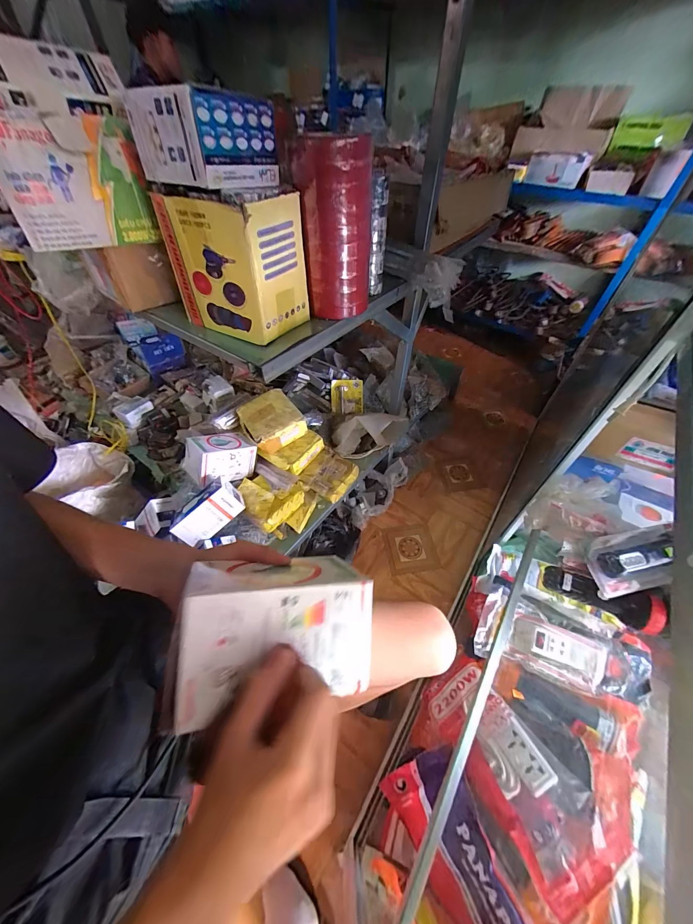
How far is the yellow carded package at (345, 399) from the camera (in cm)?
107.3
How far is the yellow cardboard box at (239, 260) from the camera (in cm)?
47.8
